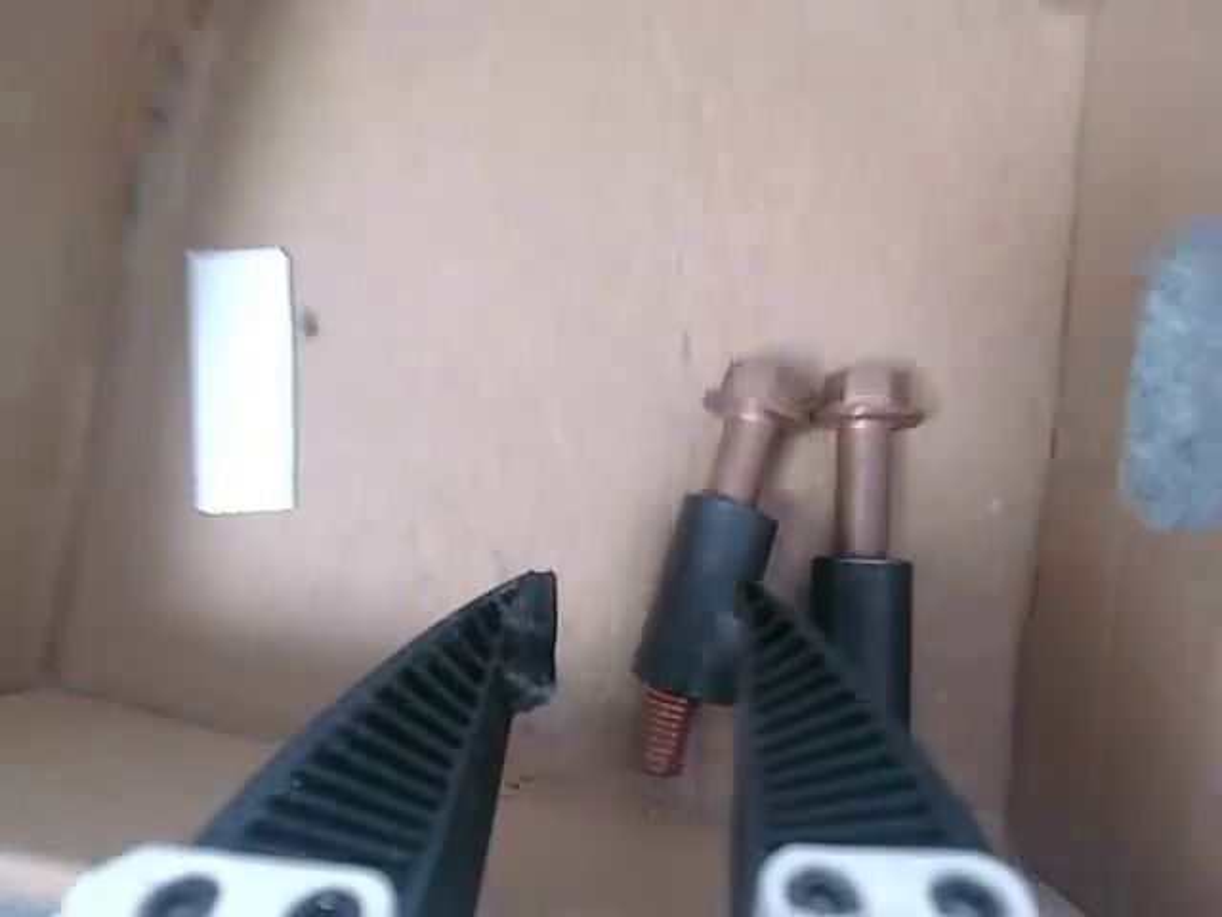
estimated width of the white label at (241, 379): 1.9 centimetres.
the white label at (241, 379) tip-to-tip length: 5.2 centimetres.
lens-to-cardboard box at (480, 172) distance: 17.6 centimetres.
